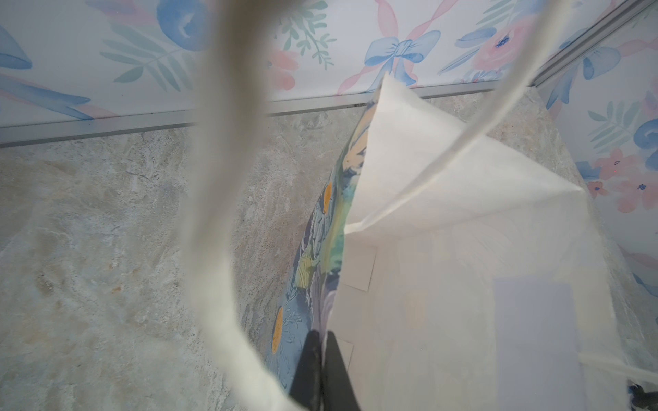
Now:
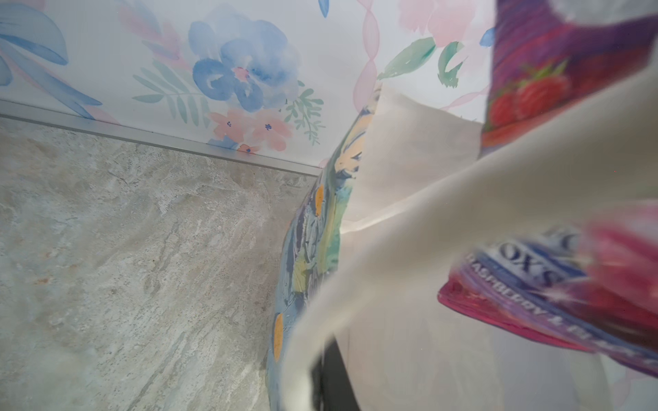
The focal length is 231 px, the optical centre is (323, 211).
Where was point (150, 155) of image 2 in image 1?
[158, 141]
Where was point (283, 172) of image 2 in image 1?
[300, 114]
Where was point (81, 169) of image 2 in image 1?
[102, 177]
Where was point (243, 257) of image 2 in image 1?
[282, 222]
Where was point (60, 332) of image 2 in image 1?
[148, 327]
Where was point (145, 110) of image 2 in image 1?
[133, 90]
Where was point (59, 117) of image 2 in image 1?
[61, 128]
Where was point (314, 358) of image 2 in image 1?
moved
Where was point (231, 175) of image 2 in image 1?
[245, 137]
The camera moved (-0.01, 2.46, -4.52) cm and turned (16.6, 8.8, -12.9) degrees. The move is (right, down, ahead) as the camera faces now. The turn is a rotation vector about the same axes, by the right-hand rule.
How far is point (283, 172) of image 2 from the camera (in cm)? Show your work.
In image 1: (300, 114)
Lens distortion: small
Without the rotation = (300, 114) rotated by (-16.6, -8.8, 12.9) degrees = (281, 178)
Shift in y = 178 - 172 = 6 px, too small to triangulate
Estimated depth ≈ 47.2 cm
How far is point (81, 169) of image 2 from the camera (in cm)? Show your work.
In image 1: (102, 177)
Lens distortion: small
Without the rotation = (102, 177) rotated by (-16.6, -8.8, 12.9) degrees = (41, 184)
Shift in x = 41 - 81 = -40 px
Pixels from centre = 41 - 323 = -282 px
Depth = (focal length * move right - pixels from centre * move ahead) / shift = (231 * (-0.01) - (-282) * (-4.52)) / (-40) = (-2.31 - 1274.64) / (-40) = -1276.95 / (-40) = 31.9 cm
